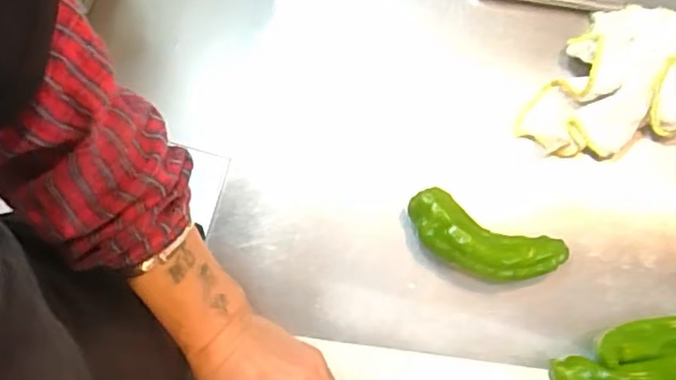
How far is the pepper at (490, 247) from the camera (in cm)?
50.8
